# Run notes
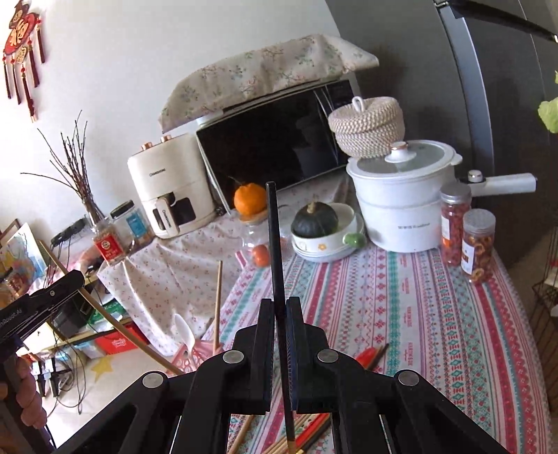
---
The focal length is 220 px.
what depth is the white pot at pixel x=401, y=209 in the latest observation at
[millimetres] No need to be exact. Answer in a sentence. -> The camera is 434 mm from the white pot at pixel x=401, y=209 in the latest observation.
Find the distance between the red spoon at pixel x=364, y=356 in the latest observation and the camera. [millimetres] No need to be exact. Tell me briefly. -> 335 mm from the camera.
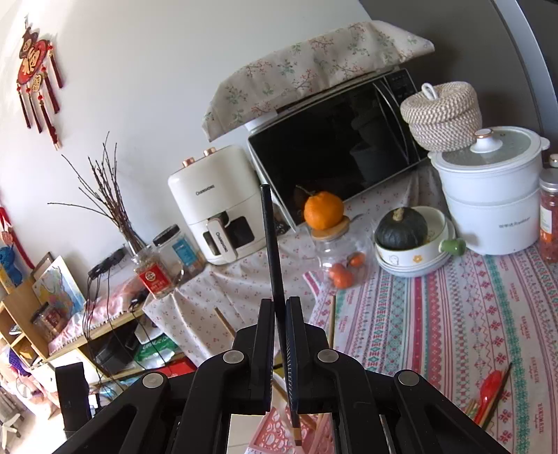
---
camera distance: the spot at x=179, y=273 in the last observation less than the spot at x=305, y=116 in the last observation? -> nope
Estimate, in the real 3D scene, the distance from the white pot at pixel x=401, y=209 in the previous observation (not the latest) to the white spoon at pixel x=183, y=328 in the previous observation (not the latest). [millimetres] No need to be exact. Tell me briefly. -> Looks like 421 mm.
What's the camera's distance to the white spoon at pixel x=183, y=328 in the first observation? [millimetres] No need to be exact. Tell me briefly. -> About 344 mm from the camera.
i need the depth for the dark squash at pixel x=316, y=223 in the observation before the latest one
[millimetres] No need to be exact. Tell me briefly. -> Approximately 551 mm.
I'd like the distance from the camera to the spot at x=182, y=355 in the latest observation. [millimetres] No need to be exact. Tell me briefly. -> 788 mm, roughly.
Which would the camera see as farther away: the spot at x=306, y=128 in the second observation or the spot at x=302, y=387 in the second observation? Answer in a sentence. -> The spot at x=306, y=128 in the second observation is farther.
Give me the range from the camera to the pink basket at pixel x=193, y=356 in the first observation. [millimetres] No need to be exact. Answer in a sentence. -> That's 361 mm.
